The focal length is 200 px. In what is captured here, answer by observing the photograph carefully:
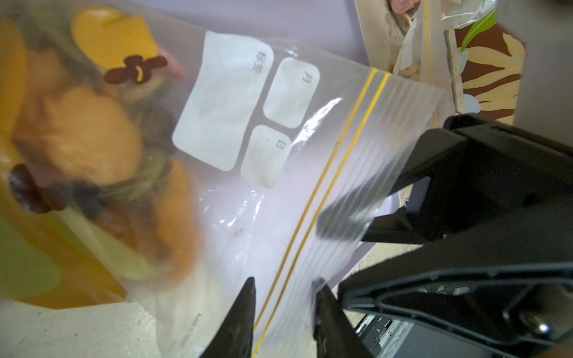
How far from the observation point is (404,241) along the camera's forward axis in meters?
0.123

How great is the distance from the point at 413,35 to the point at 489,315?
29.3cm

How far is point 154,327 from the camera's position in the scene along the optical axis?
5.80 inches

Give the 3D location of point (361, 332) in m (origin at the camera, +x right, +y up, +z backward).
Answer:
(0.104, -0.198, -0.273)

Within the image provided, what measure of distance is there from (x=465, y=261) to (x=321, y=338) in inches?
2.20

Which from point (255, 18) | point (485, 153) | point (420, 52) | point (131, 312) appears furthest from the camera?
point (420, 52)

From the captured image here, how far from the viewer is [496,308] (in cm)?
7.8

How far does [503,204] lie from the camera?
0.087m

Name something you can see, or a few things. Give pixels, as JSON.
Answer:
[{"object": "ziploc bag", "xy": [264, 216]}, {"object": "yellow zip strip", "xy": [324, 185]}, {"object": "cookies", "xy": [92, 136]}]

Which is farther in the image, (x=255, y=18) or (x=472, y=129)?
(x=255, y=18)

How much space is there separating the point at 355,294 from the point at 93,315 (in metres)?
0.167

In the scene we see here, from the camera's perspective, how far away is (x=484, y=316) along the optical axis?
3.24 inches

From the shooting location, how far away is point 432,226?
120mm

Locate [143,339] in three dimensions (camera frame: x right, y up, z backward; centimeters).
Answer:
(-10.2, -11.0, -14.4)

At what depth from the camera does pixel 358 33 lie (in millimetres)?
278

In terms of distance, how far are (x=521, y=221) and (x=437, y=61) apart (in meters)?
0.243

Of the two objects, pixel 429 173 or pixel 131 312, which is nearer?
pixel 429 173

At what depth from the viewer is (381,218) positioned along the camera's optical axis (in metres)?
0.121
